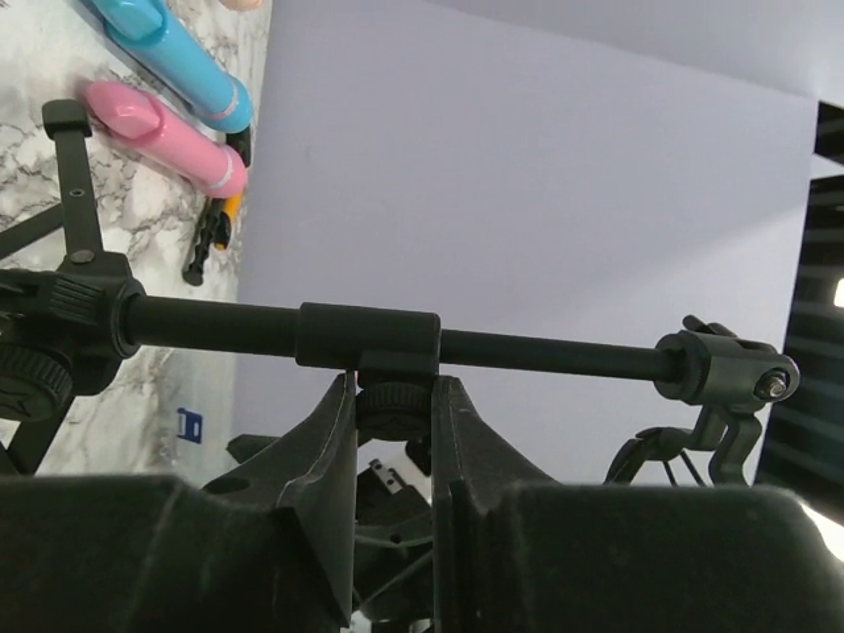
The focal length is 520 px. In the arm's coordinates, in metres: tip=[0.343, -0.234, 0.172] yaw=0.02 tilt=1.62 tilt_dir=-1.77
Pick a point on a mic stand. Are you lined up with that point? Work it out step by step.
Mic stand: pixel (369, 340)
Spot straight below the gripper: (20, 358)
Gap right in the picture ≈ 0.003 m
Gap up in the picture ≈ -0.013 m (measured parallel to the ground, though from here the point appears above the landing spot)
Picture right, in the arm's axes = (cos(yaw), sin(yaw)) = (cos(0.02), sin(0.02)) = (1.000, 0.020)
Picture up, in the arm's axes = (-sin(yaw), cos(yaw)) = (-0.020, 1.000)
Move = gap right × picture right + gap up × picture up = 0.003 × (1.000, 0.020) + (-0.013) × (-0.020, 1.000) = (0.003, -0.013) m
New position = tip + move = (0.343, -0.234) + (0.003, -0.013) = (0.346, -0.247) m
Length of the move = √(0.003² + (-0.013)²) = 0.013 m
Lined up (within 0.02 m)? 0.013 < 0.02, so yes
